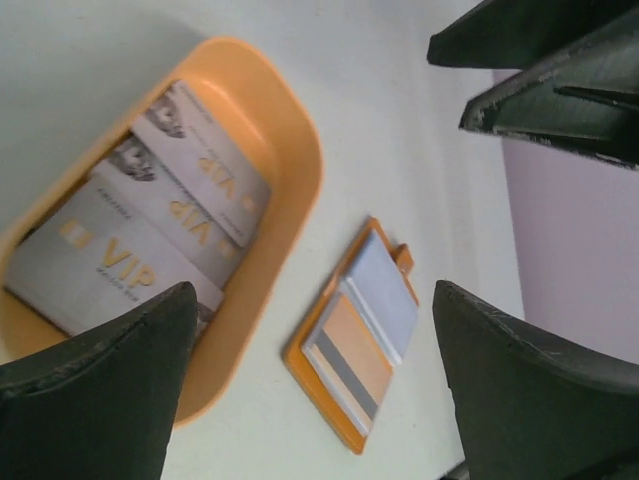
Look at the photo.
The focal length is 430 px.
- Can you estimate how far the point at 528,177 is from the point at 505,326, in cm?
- ~74.2 centimeters
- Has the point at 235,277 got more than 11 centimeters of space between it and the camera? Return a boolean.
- true
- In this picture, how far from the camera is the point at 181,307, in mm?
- ~133 millimeters
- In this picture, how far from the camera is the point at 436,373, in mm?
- ~427 millimeters
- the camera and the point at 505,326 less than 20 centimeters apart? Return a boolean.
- true
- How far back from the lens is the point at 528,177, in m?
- ~0.755 meters
